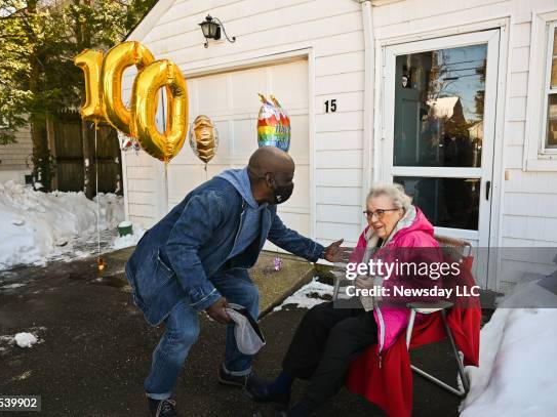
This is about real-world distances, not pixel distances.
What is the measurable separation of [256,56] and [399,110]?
6.51 feet

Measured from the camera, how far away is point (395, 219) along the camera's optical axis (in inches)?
92.2

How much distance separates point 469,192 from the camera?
3933 millimetres

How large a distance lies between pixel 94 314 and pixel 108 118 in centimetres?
217

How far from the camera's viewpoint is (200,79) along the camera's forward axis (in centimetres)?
587

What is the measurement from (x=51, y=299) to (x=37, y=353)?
127 cm

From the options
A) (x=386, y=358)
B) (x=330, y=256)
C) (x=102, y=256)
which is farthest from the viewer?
(x=102, y=256)

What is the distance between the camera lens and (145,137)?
425 centimetres

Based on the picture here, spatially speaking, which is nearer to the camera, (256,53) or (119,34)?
(256,53)

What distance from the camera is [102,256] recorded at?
18.9 feet

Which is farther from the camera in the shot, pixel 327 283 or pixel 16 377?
pixel 327 283

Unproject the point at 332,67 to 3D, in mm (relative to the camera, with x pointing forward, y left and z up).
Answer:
(4522, -618, 1611)

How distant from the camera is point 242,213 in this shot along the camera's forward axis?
220cm

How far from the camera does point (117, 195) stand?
1059 cm

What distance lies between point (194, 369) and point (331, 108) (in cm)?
312

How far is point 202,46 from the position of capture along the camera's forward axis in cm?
561

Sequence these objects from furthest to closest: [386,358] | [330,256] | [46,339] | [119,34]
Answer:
1. [119,34]
2. [46,339]
3. [330,256]
4. [386,358]

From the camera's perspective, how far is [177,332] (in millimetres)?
2154

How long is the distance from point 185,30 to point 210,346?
4566 mm

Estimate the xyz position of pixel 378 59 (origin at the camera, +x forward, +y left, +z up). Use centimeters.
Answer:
(419, -105, 157)

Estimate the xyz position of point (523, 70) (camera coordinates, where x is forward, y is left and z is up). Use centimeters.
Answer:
(351, -216, 122)

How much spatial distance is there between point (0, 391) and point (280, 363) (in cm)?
193
